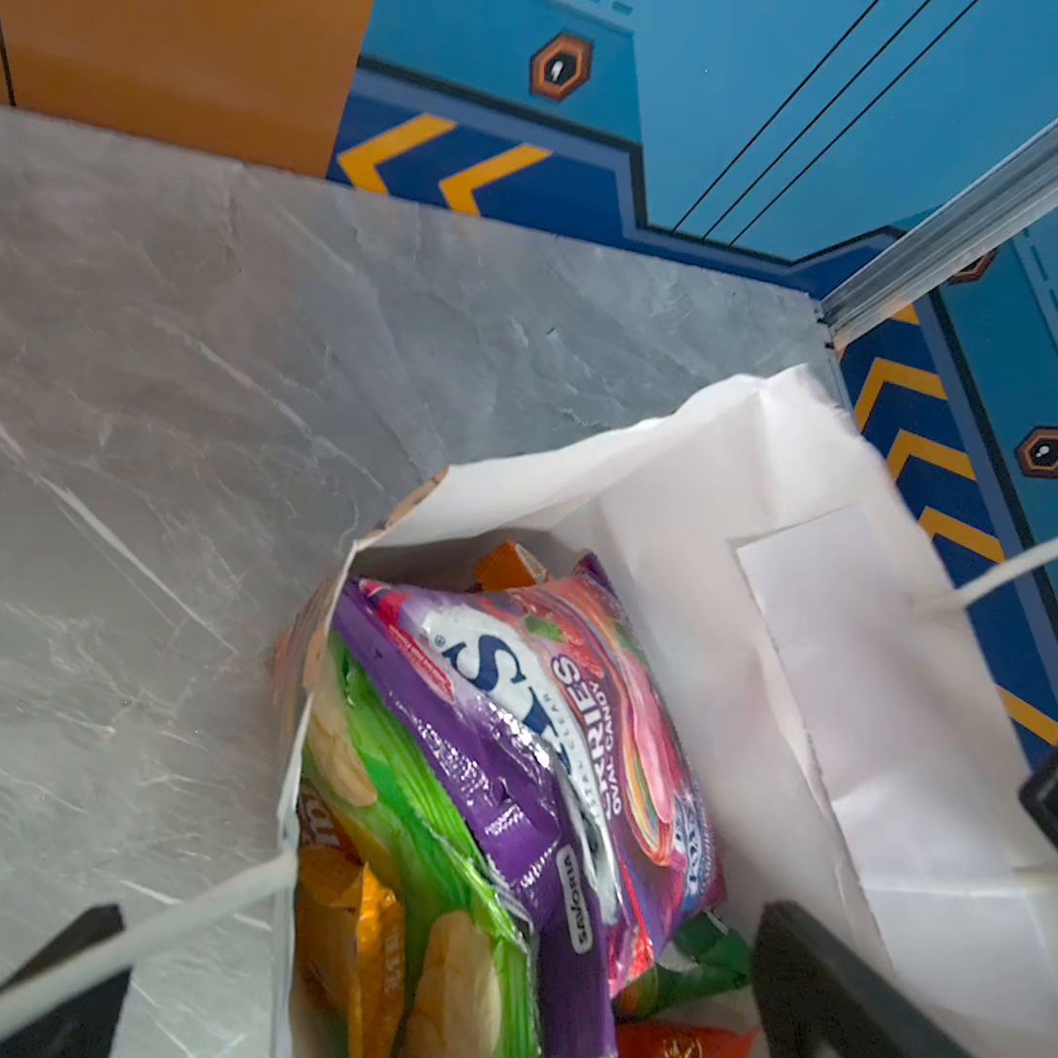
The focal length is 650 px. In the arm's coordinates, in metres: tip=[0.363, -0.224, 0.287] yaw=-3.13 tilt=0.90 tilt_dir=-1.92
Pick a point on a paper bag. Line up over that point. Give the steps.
Paper bag: pixel (773, 567)
Where the gripper would land: (216, 868)
Gap right in the image: about 0.127 m
Gap up in the image: about 0.085 m
Image right, in the arm's axes = (cos(yaw), sin(yaw)) = (cos(-3.13), sin(-3.13)) = (-1.000, -0.012)
Image up, in the arm's axes = (-sin(yaw), cos(yaw)) = (0.012, -1.000)
Move = gap right * image right + gap up * image up = 0.127 * (-1.000, -0.012) + 0.085 * (0.012, -1.000) = (-0.126, -0.087) m
Goal = tip + move = (0.363, -0.224) + (-0.126, -0.087) = (0.237, -0.311) m
Distance to move = sqrt((-0.126)^2 + (-0.087)^2) = 0.153 m
Lined up already (within 0.02 m)? 0.153 >= 0.02, so no
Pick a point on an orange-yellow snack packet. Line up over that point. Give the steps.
Orange-yellow snack packet: pixel (353, 967)
Where the gripper would land: (216, 868)
Gap right in the image: about 0.021 m
Gap up in the image: about -0.019 m
Image right, in the arm's axes = (cos(yaw), sin(yaw)) = (cos(-3.13), sin(-3.13)) = (-1.000, -0.012)
Image up, in the arm's axes = (-sin(yaw), cos(yaw)) = (0.012, -1.000)
Move = gap right * image right + gap up * image up = 0.021 * (-1.000, -0.012) + (-0.019) * (0.012, -1.000) = (-0.021, 0.019) m
Goal = tip + move = (0.363, -0.224) + (-0.021, 0.019) = (0.342, -0.205) m
Distance to move = sqrt((-0.021)^2 + 0.019^2) = 0.028 m
Lined up already (within 0.02 m)? 0.028 >= 0.02, so no
